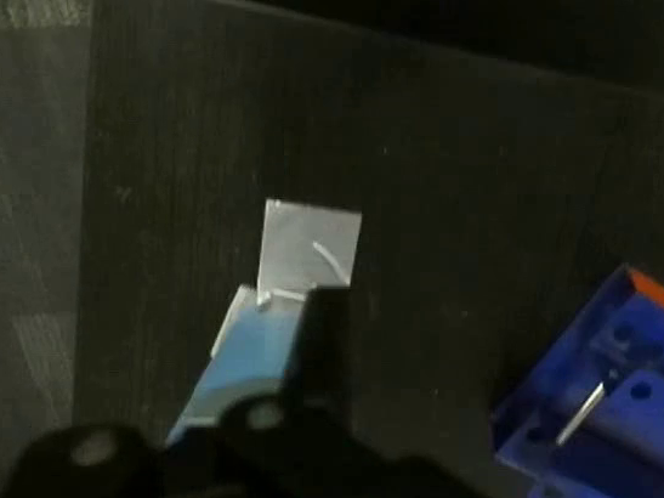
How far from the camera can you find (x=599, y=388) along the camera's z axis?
16.59 inches

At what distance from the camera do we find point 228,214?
1.486ft

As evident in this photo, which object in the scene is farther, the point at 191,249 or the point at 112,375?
the point at 112,375

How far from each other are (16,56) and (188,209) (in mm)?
1085

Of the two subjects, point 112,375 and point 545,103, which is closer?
point 545,103

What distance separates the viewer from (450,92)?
41.7 centimetres

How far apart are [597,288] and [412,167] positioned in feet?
0.394

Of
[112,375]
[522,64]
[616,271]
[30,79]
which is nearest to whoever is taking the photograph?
[522,64]

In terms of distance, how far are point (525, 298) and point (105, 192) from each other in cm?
21.7

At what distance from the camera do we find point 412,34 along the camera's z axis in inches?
16.40

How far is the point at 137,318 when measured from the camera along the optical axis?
1.584ft

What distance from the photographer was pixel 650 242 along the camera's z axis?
443 millimetres

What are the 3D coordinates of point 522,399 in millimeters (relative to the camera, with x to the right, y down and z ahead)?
(105, 83, 478)

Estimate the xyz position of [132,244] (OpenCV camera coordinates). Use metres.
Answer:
(-0.098, -0.002, 0.464)

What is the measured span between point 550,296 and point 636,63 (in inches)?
5.32

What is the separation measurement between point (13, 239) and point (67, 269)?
0.094 metres

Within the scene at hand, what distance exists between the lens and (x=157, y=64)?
1.385ft

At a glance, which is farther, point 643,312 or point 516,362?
point 516,362

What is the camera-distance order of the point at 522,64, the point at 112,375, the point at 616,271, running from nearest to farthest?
the point at 522,64
the point at 616,271
the point at 112,375

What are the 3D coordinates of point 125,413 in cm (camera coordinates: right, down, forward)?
(-11.2, 9.1, 51.1)

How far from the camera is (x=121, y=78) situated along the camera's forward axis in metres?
0.426

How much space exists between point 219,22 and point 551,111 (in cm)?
15.8

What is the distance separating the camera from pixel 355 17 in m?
0.424
